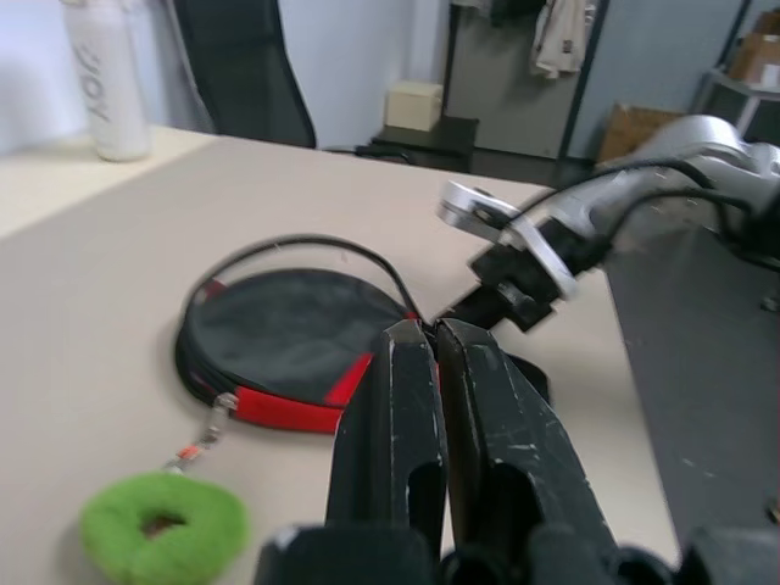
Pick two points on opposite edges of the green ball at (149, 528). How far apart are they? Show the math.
True span: about 7.6 cm
Edge pixels: (81, 528), (248, 528)
Span in the image = 248 - 81 = 167 px
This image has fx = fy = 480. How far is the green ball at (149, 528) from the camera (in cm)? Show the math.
Depth = focal length * true span / span in the image = 480 * 7.6 / 167 = 21.8 cm
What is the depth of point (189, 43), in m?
0.902
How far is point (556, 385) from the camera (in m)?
0.336
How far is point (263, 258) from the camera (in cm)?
47.0
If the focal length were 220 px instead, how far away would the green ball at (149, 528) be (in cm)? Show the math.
Depth = focal length * true span / span in the image = 220 * 7.6 / 167 = 10.0 cm
